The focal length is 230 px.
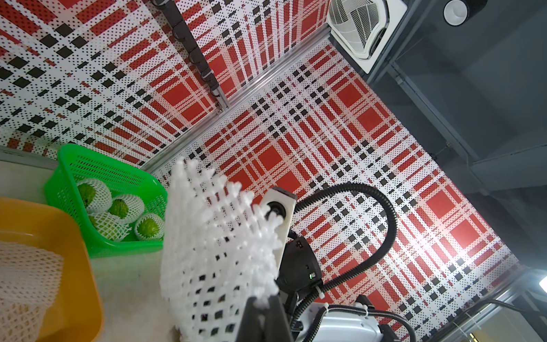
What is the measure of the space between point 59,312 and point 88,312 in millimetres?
50

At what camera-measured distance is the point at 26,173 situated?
473mm

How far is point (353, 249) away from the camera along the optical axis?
819mm

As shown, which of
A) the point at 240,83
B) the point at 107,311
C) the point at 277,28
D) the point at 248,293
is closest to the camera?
the point at 248,293

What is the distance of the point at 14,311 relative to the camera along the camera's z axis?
0.30 m

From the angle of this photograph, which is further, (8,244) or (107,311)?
(107,311)

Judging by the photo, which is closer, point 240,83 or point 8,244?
point 8,244

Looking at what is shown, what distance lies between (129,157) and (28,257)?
49.4cm

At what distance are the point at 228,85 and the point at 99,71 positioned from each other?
0.40 metres

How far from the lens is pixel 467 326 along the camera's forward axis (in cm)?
75.3

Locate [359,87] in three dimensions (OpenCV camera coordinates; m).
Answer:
(0.322, -0.295, 0.903)

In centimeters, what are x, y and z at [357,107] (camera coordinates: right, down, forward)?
(31.0, -21.9, 89.0)

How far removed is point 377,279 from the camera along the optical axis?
2.636ft

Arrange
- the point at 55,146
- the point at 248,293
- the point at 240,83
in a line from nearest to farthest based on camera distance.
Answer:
1. the point at 248,293
2. the point at 55,146
3. the point at 240,83

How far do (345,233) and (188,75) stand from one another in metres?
0.70

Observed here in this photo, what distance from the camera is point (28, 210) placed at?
14.61 inches

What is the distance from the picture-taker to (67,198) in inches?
17.57

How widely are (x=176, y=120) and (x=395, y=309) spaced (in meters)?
0.96

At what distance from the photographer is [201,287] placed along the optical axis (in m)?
0.09

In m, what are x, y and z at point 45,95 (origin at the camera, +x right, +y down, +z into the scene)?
(-0.488, -0.151, 0.473)

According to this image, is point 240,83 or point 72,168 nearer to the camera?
point 72,168

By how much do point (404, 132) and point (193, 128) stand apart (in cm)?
77.8

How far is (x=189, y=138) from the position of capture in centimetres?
89.9
